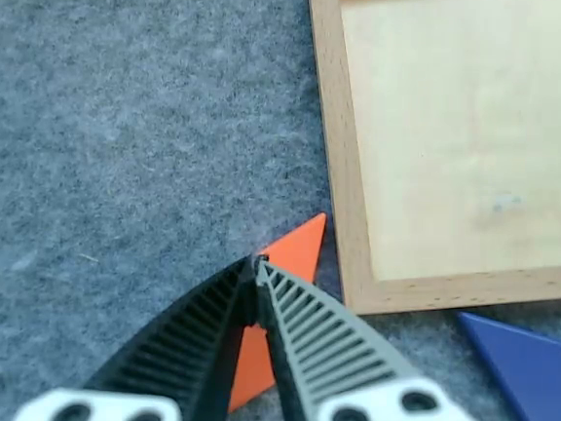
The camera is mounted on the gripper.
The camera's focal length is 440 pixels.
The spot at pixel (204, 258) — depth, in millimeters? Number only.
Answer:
143
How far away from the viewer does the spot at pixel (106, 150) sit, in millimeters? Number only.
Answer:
151
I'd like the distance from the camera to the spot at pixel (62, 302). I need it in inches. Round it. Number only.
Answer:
6
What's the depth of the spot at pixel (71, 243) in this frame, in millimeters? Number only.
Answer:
146
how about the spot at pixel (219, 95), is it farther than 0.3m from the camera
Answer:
Nope.
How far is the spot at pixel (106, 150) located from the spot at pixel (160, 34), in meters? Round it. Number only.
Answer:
0.05
